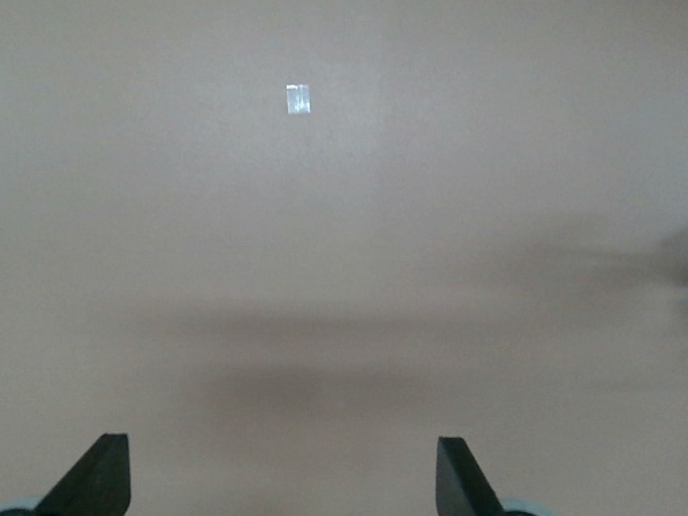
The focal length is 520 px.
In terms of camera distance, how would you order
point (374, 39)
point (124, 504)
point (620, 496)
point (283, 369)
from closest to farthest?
1. point (124, 504)
2. point (374, 39)
3. point (283, 369)
4. point (620, 496)

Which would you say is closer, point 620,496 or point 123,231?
point 123,231

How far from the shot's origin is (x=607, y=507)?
0.645 m

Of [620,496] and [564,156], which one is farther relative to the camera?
[620,496]

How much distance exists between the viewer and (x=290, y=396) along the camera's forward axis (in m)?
0.610

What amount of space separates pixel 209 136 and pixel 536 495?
570 millimetres

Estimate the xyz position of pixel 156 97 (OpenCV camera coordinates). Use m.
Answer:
(-0.206, -0.176, 0.560)

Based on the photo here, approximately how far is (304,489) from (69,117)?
50.8 centimetres

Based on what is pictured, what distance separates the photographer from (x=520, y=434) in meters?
0.629

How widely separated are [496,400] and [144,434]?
416mm

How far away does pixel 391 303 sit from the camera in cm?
60.2

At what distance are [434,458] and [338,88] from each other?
443 millimetres

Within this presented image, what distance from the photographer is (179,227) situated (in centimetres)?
57.9

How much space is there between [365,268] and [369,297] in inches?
1.30

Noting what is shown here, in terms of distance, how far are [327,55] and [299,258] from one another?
22.4cm

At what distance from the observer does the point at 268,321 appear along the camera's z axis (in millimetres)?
598

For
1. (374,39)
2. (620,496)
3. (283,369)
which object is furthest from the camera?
(620,496)

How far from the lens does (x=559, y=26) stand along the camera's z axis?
1.875 feet

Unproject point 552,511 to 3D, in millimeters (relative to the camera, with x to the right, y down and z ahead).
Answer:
(251, 305, 643)

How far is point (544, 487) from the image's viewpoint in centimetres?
63.8

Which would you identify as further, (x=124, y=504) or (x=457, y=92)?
(x=457, y=92)

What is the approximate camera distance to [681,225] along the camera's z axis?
60.6 centimetres

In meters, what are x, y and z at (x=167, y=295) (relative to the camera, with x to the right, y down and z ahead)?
(-0.202, 0.043, 0.588)
